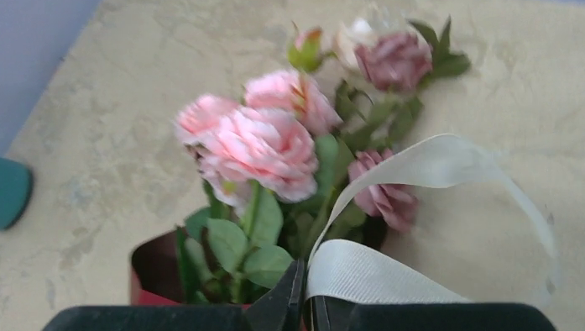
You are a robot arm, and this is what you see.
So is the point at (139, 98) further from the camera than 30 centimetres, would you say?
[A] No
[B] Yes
B
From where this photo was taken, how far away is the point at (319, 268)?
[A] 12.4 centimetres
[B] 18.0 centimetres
A
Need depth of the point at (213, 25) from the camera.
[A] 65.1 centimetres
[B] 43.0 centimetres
B
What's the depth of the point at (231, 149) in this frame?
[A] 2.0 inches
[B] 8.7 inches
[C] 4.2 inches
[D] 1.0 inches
B
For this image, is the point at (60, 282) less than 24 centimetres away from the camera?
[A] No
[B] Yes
A
